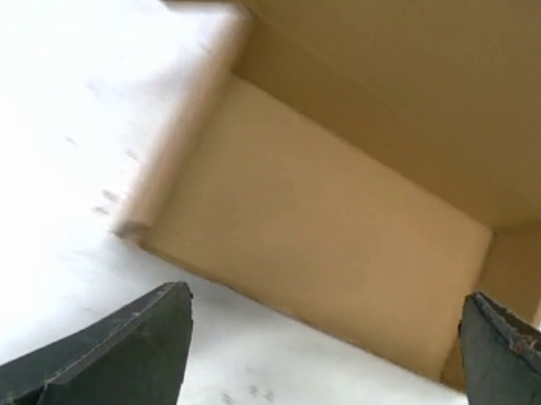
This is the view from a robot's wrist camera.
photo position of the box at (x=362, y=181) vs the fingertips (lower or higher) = higher
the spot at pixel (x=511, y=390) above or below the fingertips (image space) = below
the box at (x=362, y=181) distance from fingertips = 151 mm
